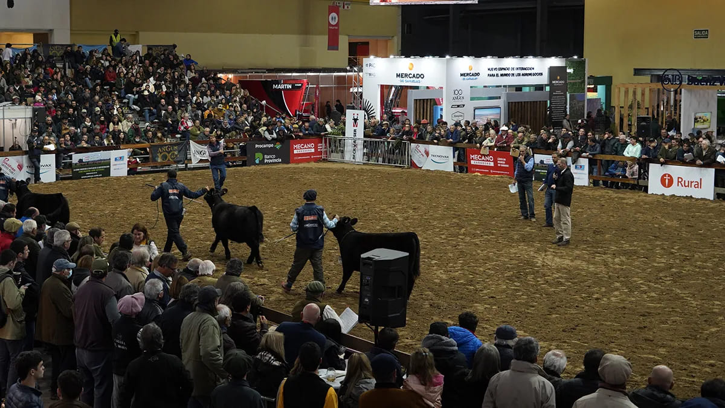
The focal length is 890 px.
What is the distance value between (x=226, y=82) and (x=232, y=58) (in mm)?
5942

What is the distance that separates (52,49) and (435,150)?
15082 millimetres

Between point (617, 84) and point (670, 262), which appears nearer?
point (670, 262)

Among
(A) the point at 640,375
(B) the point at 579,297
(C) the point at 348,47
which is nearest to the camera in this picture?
(A) the point at 640,375

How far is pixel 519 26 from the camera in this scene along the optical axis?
50562 mm

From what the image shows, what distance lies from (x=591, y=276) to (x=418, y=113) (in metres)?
19.4

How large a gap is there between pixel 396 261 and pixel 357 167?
19.6 meters

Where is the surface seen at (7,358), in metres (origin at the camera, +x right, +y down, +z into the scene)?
(-3.65, 1.59, 9.20)

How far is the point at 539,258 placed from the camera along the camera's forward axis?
16.2 m

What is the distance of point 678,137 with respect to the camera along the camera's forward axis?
76.4 ft

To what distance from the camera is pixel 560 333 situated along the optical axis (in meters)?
11.7

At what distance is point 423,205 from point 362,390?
49.5 ft

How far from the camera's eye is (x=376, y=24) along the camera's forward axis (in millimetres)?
48062

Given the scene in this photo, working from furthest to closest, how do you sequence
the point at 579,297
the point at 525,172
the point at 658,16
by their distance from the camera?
the point at 658,16, the point at 525,172, the point at 579,297

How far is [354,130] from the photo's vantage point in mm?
30016

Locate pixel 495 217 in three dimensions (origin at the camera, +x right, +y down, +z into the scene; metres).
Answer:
(2.99, 0.31, 20.12)

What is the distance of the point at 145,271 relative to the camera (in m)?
9.75

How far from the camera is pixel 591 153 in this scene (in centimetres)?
2498

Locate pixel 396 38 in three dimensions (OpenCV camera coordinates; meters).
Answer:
(1.90, -9.20, 49.69)

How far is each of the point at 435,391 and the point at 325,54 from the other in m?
40.5

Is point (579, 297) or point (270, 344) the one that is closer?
point (270, 344)

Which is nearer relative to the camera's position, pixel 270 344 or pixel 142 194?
pixel 270 344

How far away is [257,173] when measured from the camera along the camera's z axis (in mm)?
27125
